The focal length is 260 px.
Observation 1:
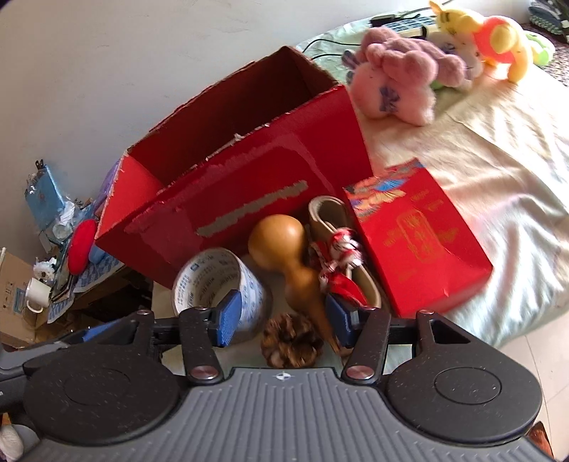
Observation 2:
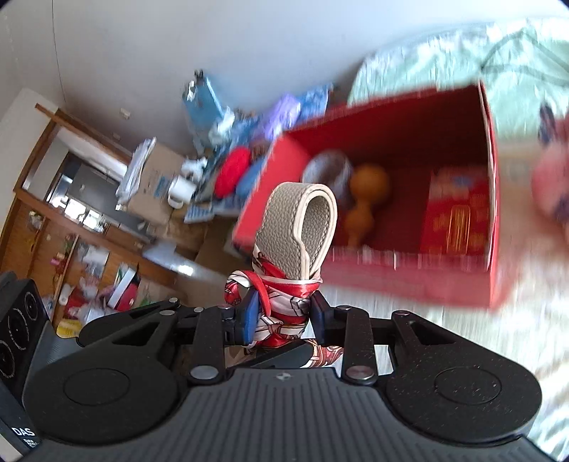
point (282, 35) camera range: 603 millimetres.
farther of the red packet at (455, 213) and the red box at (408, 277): The red packet.
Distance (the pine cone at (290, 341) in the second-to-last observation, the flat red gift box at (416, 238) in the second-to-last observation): 122 millimetres.
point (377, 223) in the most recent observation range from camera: 336 millimetres.
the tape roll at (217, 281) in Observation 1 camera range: 284 millimetres.
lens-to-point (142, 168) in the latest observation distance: 1087 millimetres.
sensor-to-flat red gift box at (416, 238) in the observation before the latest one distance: 180 millimetres.
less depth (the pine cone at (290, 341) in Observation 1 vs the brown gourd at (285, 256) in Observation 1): The pine cone.
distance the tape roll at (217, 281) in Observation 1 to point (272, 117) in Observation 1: 244 millimetres.
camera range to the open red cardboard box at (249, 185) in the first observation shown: 225 millimetres.
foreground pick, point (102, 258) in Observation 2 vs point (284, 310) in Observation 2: Point (284, 310) in Observation 2.
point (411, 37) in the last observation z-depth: 450 millimetres.
